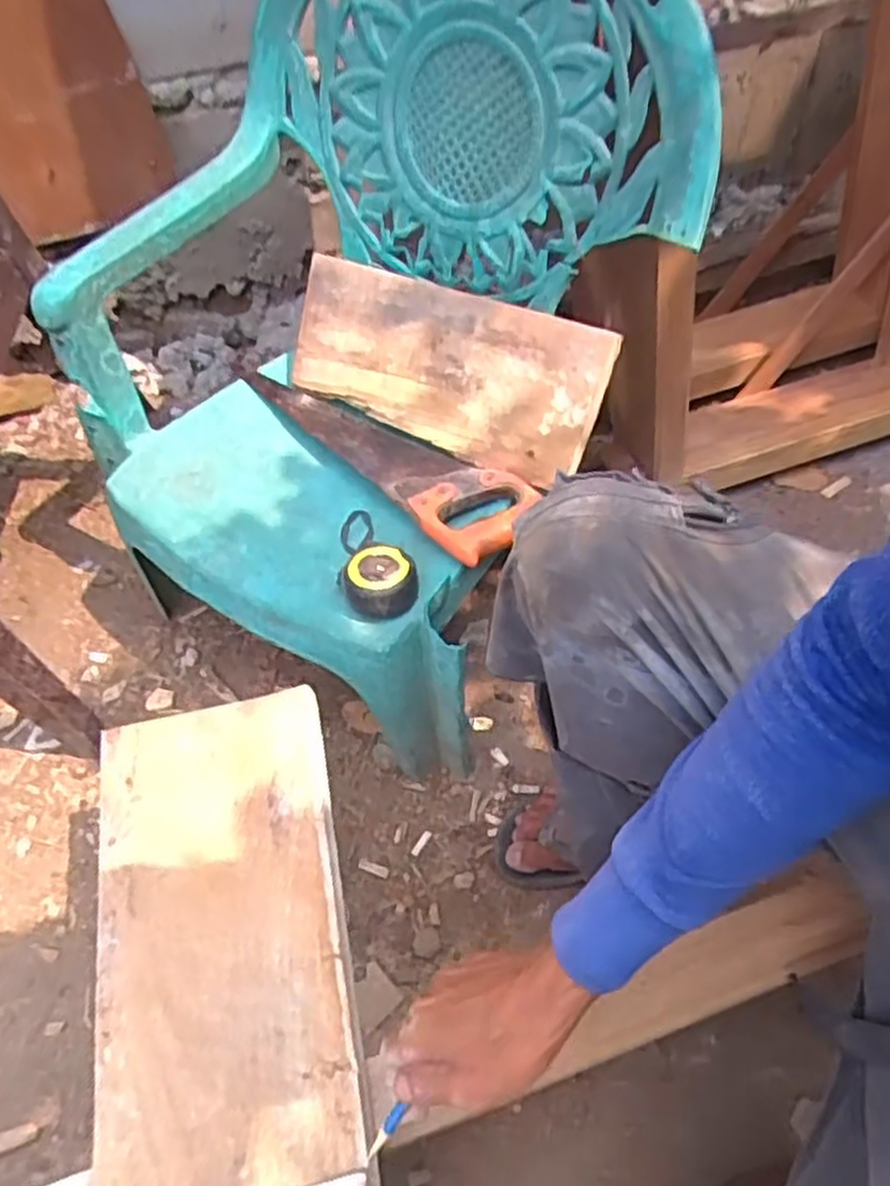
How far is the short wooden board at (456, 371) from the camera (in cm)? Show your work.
Edges: (298, 334), (598, 416)
Actual size ≈ 34.5 cm
Size in pixels = √((598 − 298)² + (416 − 334)²) = 311 px
Focal length ≈ 810 px
Depth = focal length × actual size / size in pixels = 810 × 34.5 / 311 = 89.9 cm
